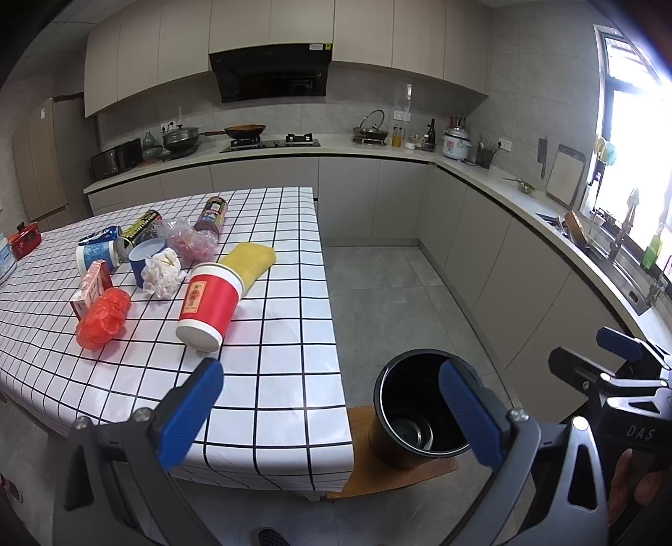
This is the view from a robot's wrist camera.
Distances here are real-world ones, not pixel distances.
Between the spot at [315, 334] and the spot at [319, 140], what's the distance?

202.3 cm.

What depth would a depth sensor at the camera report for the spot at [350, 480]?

49.6 cm.

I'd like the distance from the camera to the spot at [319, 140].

187.6 cm.

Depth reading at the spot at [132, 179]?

149.0 cm.

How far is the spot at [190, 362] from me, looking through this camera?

24.8 cm.

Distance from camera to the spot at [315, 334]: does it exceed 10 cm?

Yes.

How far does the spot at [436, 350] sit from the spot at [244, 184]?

168.7 cm.

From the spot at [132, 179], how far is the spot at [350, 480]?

232.0 cm.

